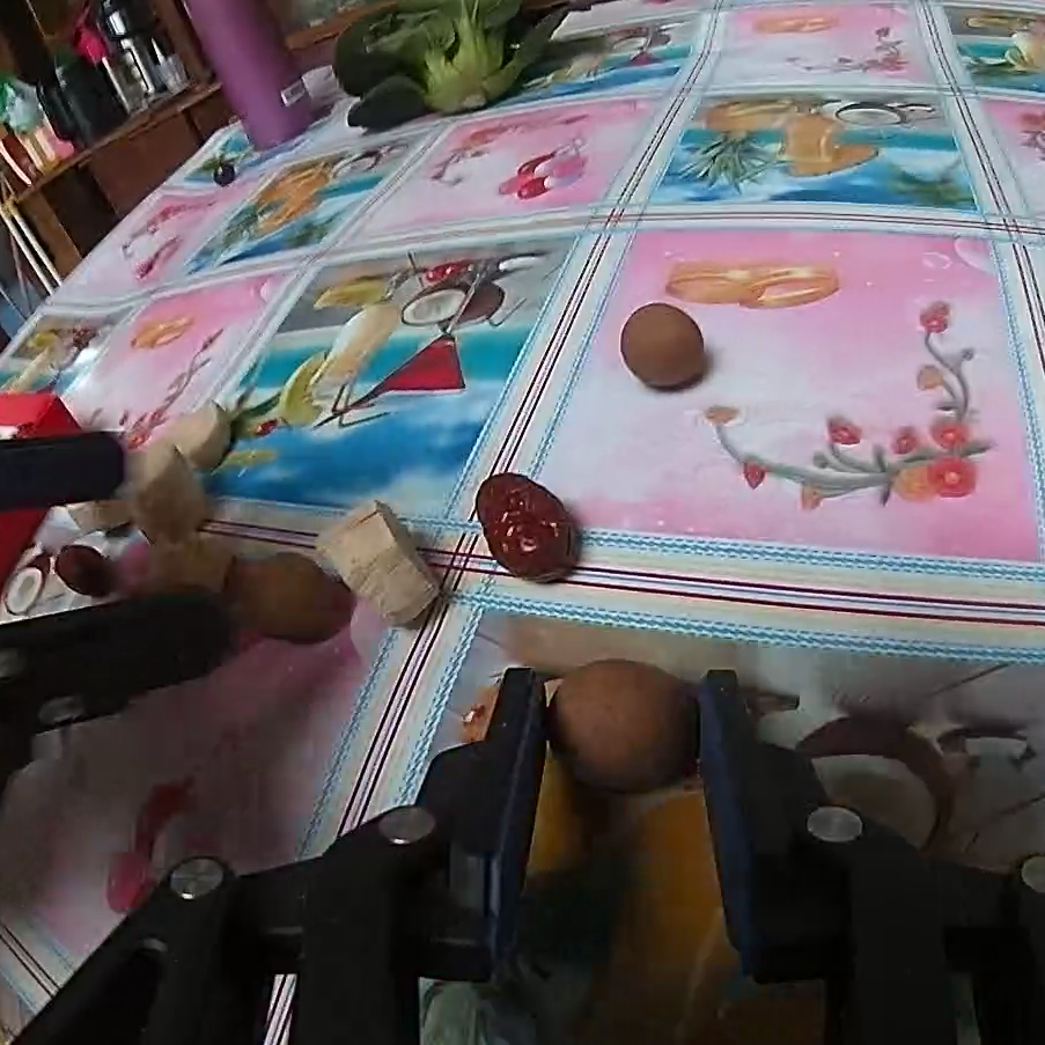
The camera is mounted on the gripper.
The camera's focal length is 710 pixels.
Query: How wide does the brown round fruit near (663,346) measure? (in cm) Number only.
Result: 2.1
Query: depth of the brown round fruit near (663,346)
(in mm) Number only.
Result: 177
